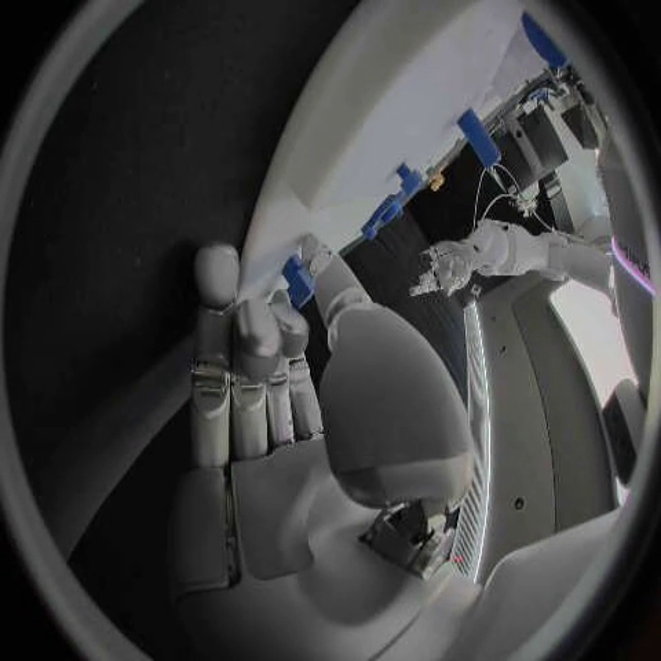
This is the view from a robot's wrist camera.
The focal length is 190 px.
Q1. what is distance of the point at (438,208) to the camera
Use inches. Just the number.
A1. 77.3

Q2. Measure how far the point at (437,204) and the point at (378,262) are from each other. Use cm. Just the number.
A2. 158.3

